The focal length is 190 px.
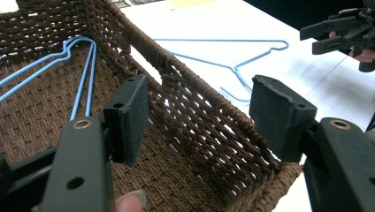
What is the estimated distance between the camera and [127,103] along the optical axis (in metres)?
0.082

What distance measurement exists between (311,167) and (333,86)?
43.5 cm

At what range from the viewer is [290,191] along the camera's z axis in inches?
9.52

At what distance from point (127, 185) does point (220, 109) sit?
134 millimetres

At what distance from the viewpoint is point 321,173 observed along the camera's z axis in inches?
2.82

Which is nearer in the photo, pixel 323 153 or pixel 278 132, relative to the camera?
pixel 323 153

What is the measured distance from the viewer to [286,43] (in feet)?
1.652

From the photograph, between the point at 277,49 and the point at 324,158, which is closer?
the point at 324,158

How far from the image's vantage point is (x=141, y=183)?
21.4 cm

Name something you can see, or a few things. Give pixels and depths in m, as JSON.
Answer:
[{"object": "wicker basket", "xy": [208, 93], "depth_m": 0.171}]

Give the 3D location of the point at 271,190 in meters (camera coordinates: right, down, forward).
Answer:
(0.051, 0.051, 0.114)

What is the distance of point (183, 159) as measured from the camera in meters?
0.242

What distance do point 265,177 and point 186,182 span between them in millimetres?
104

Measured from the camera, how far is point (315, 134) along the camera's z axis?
7.6cm

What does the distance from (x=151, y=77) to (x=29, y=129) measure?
16.1 cm

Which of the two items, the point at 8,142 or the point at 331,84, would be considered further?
the point at 331,84

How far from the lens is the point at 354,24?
0.334 metres

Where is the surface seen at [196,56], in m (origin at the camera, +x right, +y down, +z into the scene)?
(0.019, -0.101, 0.396)
